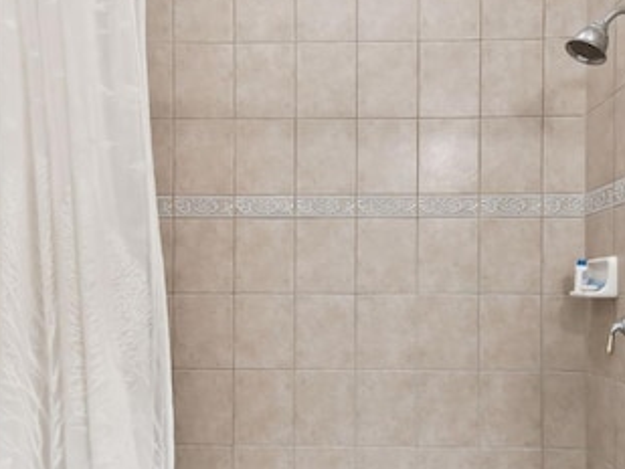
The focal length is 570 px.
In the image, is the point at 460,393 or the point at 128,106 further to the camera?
the point at 460,393

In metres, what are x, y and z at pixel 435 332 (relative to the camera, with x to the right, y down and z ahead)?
(0.39, 0.31, 1.73)

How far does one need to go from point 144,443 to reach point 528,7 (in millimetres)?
1654

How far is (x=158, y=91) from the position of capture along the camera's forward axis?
1.88 meters

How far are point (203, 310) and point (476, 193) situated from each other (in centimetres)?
92

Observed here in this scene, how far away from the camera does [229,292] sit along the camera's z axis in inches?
70.5

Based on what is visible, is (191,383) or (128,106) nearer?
(128,106)

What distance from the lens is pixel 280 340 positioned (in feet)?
5.79

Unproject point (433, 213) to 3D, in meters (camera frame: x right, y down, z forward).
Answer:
(0.38, -0.06, 1.77)

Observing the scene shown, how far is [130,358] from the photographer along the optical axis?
3.32 ft

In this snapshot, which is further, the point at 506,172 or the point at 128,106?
the point at 506,172

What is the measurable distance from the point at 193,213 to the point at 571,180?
118 cm

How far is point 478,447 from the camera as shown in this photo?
1.67 meters

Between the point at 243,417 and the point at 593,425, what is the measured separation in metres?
1.06

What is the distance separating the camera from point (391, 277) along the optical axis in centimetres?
176

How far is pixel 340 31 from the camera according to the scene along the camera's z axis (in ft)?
6.08

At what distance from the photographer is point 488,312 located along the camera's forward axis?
172 centimetres

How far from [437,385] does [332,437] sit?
1.20 ft

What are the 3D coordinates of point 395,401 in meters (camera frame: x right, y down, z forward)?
(0.26, 0.52, 1.71)

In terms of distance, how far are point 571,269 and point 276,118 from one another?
40.4 inches

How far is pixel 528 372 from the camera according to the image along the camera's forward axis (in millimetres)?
1691
